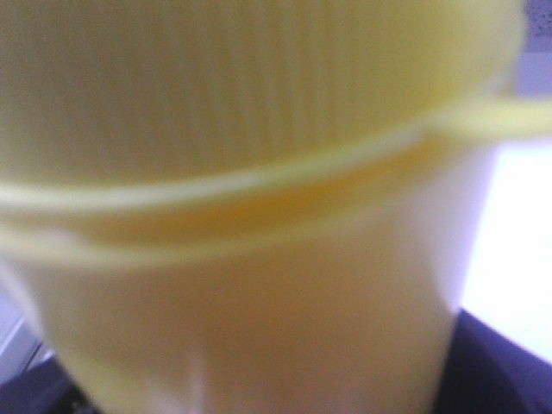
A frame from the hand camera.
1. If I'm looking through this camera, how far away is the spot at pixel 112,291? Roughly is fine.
about 0.18 metres
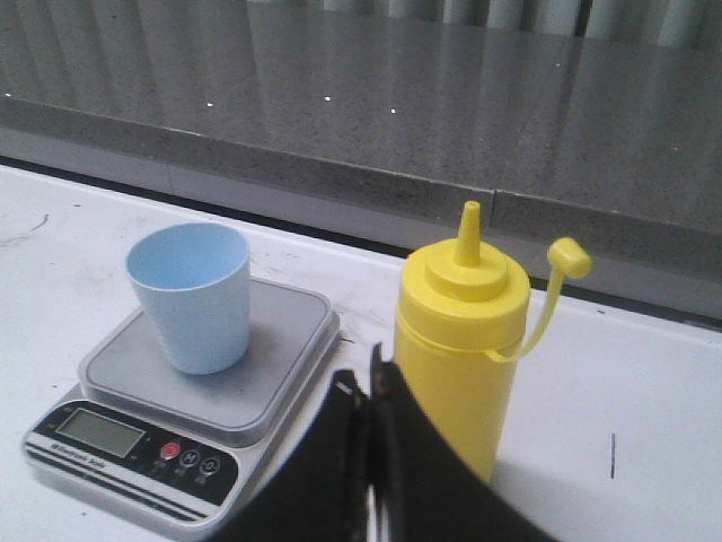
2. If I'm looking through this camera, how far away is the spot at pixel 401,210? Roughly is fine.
about 0.53 metres
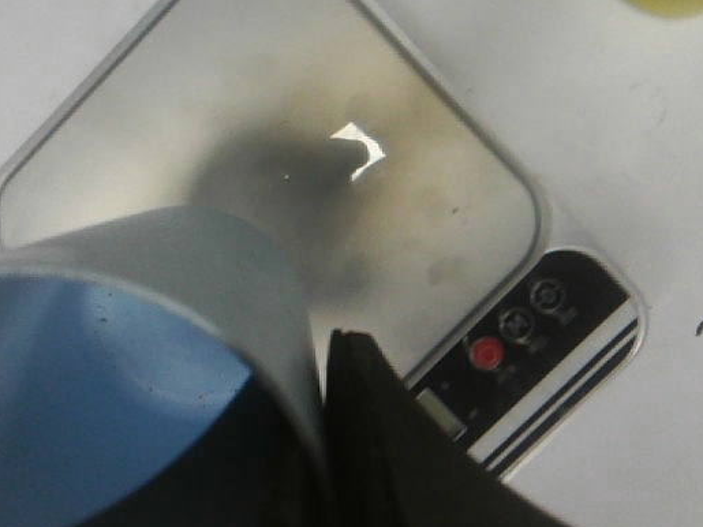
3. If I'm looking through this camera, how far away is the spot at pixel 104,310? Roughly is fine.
about 0.17 metres
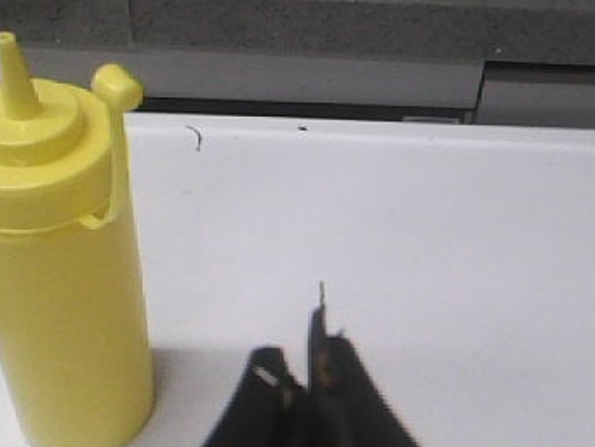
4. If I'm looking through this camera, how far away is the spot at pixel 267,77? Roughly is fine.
about 0.55 metres
